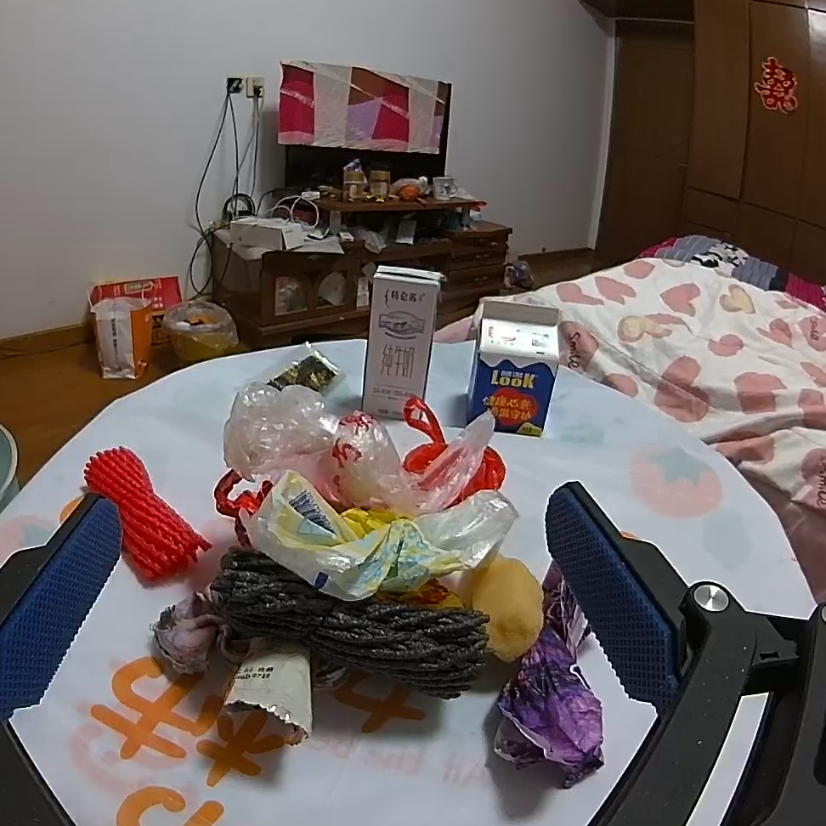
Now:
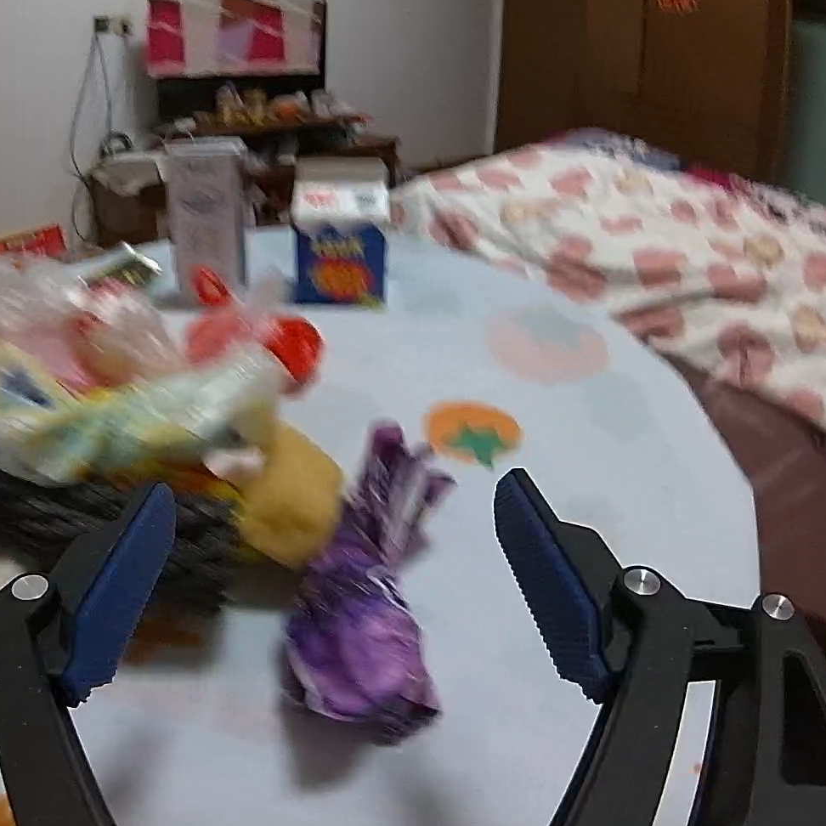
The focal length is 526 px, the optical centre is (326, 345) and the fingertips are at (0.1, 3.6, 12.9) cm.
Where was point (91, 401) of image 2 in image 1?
[365, 527]
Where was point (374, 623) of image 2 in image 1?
[577, 701]
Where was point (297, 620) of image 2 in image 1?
[504, 699]
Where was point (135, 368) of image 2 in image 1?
[379, 494]
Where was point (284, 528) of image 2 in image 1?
[509, 633]
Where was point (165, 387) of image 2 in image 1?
[431, 522]
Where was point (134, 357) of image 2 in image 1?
[381, 485]
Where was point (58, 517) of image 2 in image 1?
[356, 626]
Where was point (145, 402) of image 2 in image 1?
[420, 536]
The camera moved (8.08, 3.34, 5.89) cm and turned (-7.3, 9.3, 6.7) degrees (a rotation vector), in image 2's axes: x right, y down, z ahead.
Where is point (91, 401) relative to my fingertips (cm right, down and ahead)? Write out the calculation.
In image 1: (365, 527)
Lens distortion: too large to triangulate
Depth ≈ 17.3 cm
Right of the camera ≈ -8.4 cm
Down from the camera ≈ 2.0 cm
From the fingertips = (right, down, depth) - fingertips = (-8.4, 2.0, 17.3) - (0.1, 3.6, 12.9) = (-8.5, -1.6, 4.4) cm
Would closing now pinch that exact spot? no
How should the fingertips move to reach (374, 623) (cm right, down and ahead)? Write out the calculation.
In image 1: (577, 701)
Lens distortion: too large to triangulate
Depth ≈ 14.6 cm
Right of the camera ≈ 1.5 cm
Down from the camera ≈ 8.6 cm
From the fingertips = (right, down, depth) - fingertips = (1.5, 8.6, 14.6) - (0.1, 3.6, 12.9) = (1.4, 5.0, 1.7) cm
Would closing now pinch that exact spot? no
